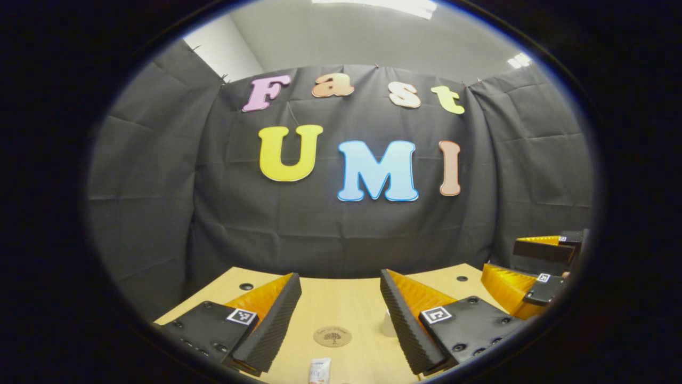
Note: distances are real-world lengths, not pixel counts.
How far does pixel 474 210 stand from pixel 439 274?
54.4cm

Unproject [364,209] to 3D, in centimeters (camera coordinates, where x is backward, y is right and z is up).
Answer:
(-84.6, 12.2, -7.1)

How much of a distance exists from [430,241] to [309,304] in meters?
0.72

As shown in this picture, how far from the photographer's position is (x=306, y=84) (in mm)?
855

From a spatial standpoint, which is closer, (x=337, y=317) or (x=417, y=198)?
(x=337, y=317)

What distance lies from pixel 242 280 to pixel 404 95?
1.44m

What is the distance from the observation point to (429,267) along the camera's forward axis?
2.723 ft

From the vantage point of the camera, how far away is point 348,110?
0.86 meters

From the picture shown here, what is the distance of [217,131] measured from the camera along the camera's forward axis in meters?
0.84

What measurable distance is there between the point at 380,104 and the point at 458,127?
54.8 centimetres

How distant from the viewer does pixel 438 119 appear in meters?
0.84

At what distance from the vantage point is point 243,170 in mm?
838

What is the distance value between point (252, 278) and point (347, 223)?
55.6 cm

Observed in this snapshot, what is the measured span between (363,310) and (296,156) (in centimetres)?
83.8

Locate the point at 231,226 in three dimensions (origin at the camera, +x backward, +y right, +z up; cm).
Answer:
(-82.7, -62.9, -19.1)

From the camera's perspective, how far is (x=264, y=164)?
0.84m

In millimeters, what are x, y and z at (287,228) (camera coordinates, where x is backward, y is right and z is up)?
(-837, -270, -180)

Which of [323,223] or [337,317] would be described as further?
[323,223]

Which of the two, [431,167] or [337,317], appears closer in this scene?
[337,317]

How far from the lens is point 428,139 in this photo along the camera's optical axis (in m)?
0.84

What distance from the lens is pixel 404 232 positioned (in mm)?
842
